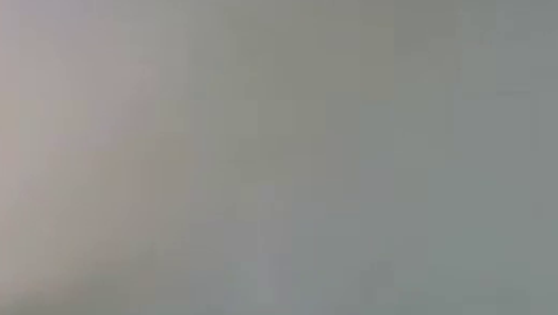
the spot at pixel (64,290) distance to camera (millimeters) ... 285
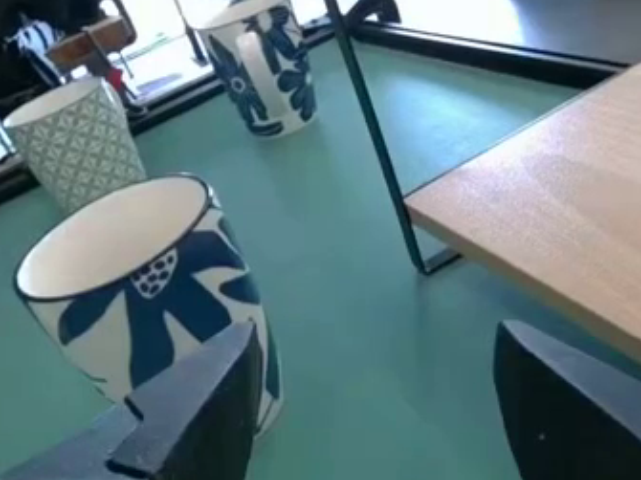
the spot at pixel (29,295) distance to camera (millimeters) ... 230
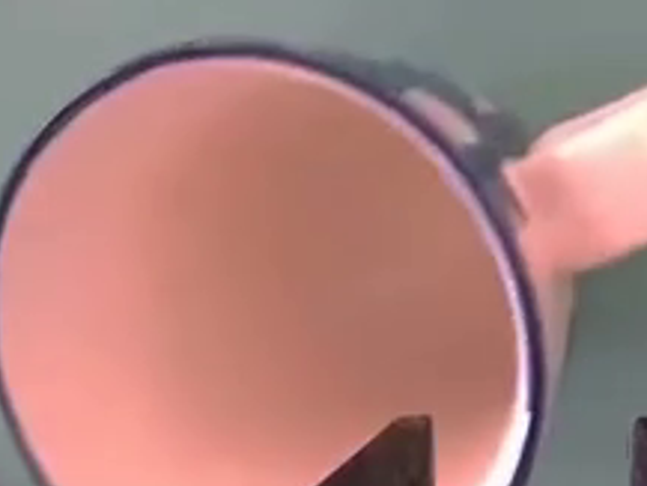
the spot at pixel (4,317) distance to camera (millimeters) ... 145
